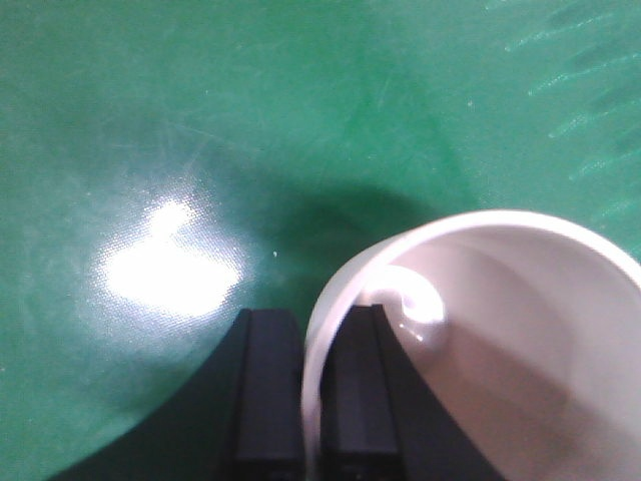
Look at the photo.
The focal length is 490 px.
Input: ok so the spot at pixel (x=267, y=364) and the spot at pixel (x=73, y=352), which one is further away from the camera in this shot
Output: spot at pixel (x=73, y=352)
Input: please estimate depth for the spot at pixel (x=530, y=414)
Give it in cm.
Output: 13.2
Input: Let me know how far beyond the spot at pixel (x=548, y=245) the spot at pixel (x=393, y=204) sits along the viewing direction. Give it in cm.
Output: 8.9
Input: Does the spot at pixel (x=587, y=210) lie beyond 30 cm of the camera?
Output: No
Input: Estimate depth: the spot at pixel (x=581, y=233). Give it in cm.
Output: 10.0
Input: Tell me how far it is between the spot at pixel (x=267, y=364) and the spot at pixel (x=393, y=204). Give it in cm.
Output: 12.1
